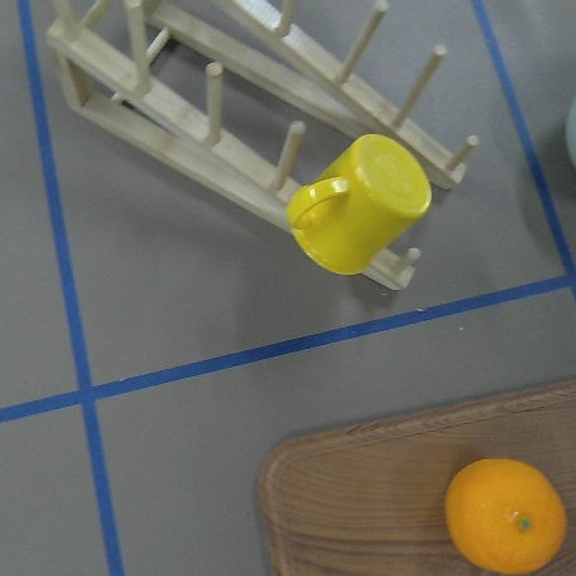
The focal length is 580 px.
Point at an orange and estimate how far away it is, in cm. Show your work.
Pixel: (505, 511)
Opposite edges: (446, 516), (565, 516)
Apparent size = 565 - 446 = 119 px
Real size ≈ 7.4 cm
Depth = focal length · real size / apparent size = 580 · 7.4 / 119 = 36.1 cm
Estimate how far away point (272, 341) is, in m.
0.438
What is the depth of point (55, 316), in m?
0.426
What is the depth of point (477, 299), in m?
0.467
